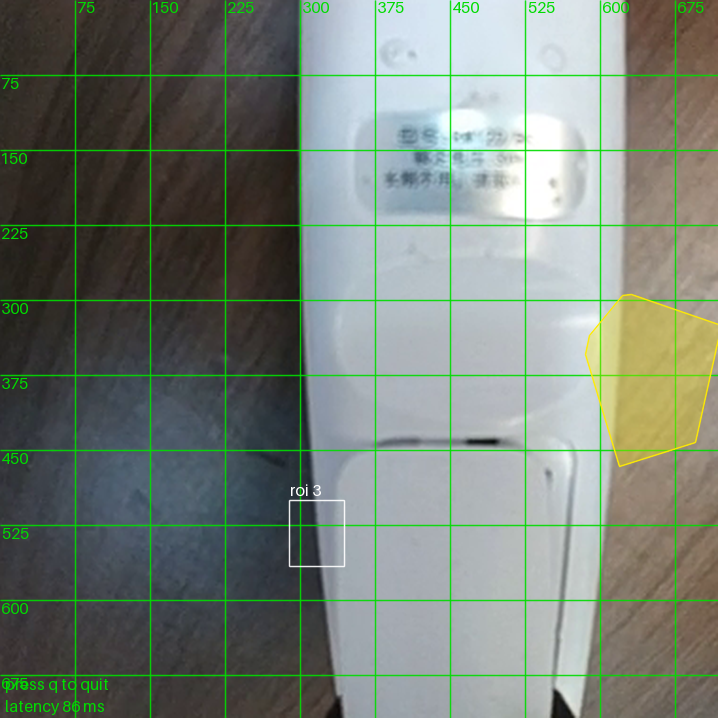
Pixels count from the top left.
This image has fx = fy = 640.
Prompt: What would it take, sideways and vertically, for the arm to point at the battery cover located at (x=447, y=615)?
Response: To center the battery cover located at (x=447, y=615) on the tool axis, the gripper moves 0.1 cm to the left and 3.4 cm up.

